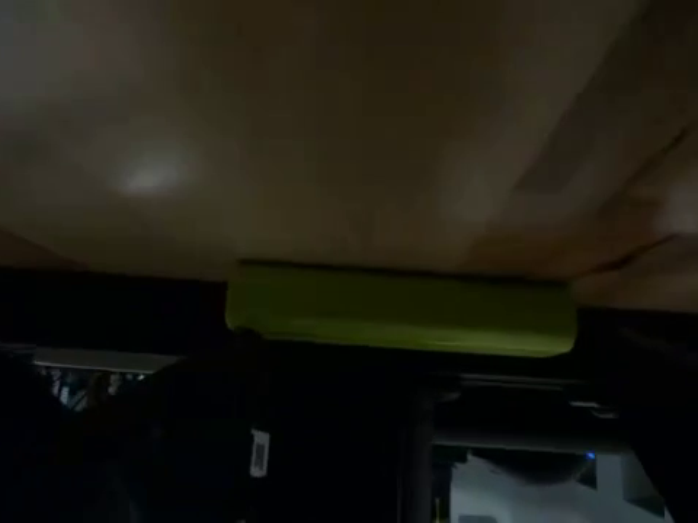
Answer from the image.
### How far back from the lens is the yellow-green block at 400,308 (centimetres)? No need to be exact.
10 centimetres.

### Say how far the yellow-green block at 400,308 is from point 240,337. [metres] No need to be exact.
0.03 metres.

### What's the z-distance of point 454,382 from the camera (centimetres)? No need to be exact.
13 centimetres.

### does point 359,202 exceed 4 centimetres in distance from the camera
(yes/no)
Yes.

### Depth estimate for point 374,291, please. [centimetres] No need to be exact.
11 centimetres.

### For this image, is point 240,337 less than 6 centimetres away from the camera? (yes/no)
No.

